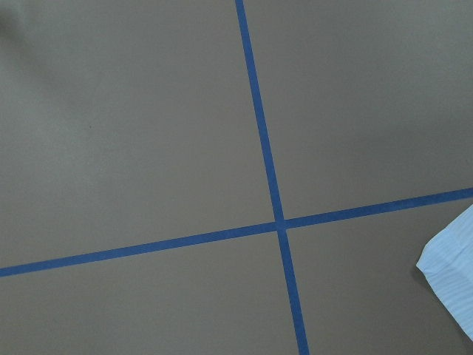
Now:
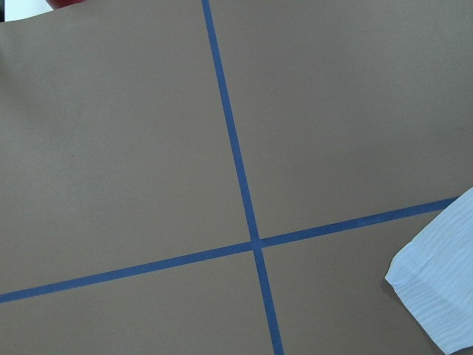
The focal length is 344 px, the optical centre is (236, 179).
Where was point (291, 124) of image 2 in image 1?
[321, 101]
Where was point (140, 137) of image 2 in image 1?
[161, 110]
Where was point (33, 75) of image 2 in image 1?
[50, 41]
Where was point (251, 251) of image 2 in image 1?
[275, 232]
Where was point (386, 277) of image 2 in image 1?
[417, 265]
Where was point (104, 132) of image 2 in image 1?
[124, 102]
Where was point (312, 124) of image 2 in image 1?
[344, 101]
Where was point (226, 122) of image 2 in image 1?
[252, 96]
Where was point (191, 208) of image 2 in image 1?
[213, 185]
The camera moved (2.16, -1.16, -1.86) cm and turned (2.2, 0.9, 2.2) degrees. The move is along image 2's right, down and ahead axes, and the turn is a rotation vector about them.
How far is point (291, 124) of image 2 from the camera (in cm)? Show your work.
In image 1: (321, 101)
Lens distortion: small
With the camera's turn undone = (321, 101) rotated by (-2.2, -0.9, -2.2) degrees = (312, 112)
Parallax in x = 312 - 291 = 21 px
Pixels from centre = 312 - 236 = 76 px
Depth = (focal length × move right - pixels from centre × move ahead) / parallax = (344 × 2.16 - 76 × (-1.86)) / 21 = (743.04 - (-141.36)) / 21 = 884.4 / 21 = 42.1 cm
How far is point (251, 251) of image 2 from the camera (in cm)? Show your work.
In image 1: (275, 232)
Lens distortion: small
With the camera's turn undone = (275, 232) rotated by (-2.2, -0.9, -2.2) degrees = (272, 244)
Parallax in x = 272 - 251 = 21 px
Pixels from centre = 272 - 236 = 36 px
Depth = (focal length × move right - pixels from centre × move ahead) / parallax = (344 × 2.16 - 36 × (-1.86)) / 21 = (743.04 - (-66.96)) / 21 = 810 / 21 = 38.6 cm
